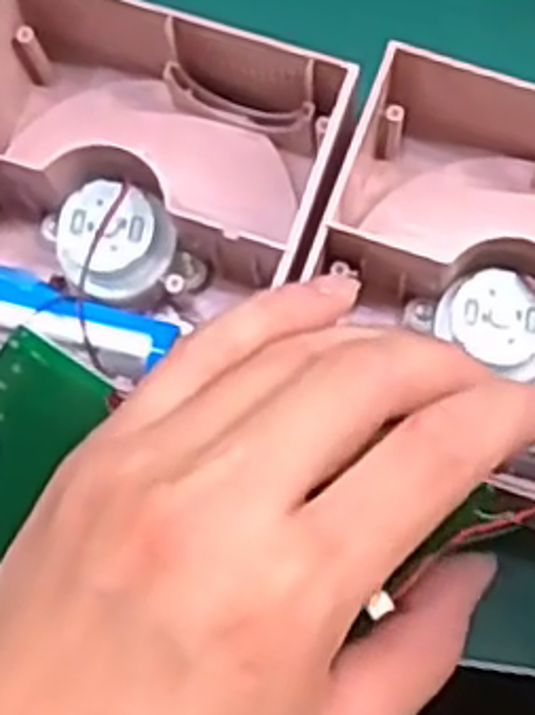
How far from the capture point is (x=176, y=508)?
23.6cm

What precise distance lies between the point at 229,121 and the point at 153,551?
0.148m

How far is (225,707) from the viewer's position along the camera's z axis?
228 millimetres

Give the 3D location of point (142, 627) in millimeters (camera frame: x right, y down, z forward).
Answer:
(-23, 50, 231)

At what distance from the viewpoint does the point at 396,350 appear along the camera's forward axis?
0.863 ft

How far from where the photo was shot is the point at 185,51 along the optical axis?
0.321m

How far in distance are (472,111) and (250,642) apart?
6.34 inches

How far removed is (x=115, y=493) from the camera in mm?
243

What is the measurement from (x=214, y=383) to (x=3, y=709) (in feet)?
0.252

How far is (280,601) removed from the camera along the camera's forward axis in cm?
22.7

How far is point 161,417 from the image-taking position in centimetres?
26.0

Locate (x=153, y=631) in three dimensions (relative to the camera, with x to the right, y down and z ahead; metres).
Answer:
(-0.021, 0.051, 0.230)

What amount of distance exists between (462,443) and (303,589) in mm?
44

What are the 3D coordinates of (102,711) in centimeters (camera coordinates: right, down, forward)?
(-3.0, 6.5, 23.0)

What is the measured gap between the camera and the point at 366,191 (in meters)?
0.341

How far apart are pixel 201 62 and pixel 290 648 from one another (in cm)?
16.7

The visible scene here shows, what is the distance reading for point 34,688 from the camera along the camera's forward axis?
239mm
